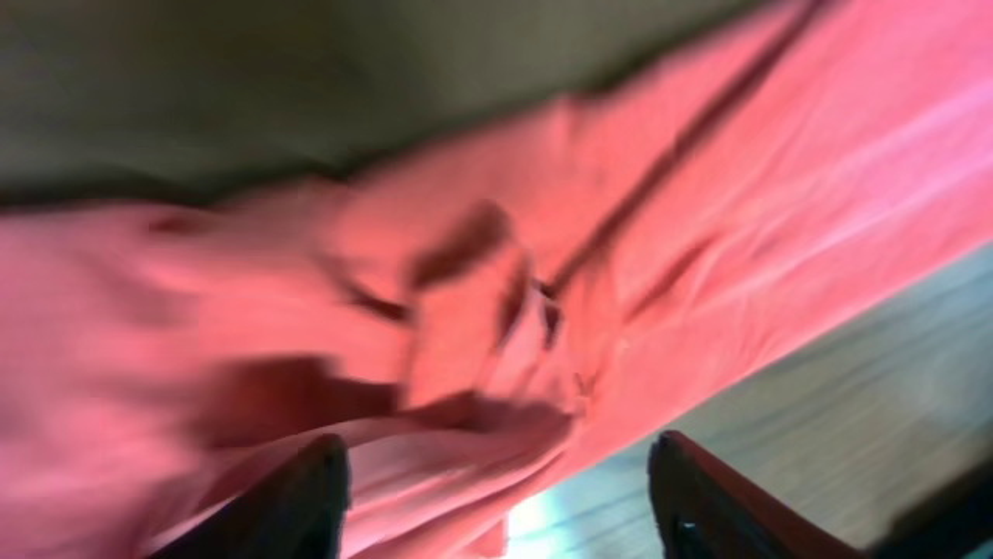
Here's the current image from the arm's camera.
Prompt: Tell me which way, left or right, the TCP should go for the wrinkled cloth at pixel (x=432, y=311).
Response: Left.

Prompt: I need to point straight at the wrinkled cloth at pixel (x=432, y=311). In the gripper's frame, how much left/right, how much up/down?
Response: 27mm to the left, 28mm down.

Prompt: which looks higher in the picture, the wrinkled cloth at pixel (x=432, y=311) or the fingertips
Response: The wrinkled cloth at pixel (x=432, y=311).

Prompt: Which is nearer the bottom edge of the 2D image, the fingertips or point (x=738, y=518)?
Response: Point (x=738, y=518).

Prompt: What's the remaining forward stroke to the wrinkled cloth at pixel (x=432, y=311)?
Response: Approx. 105mm.

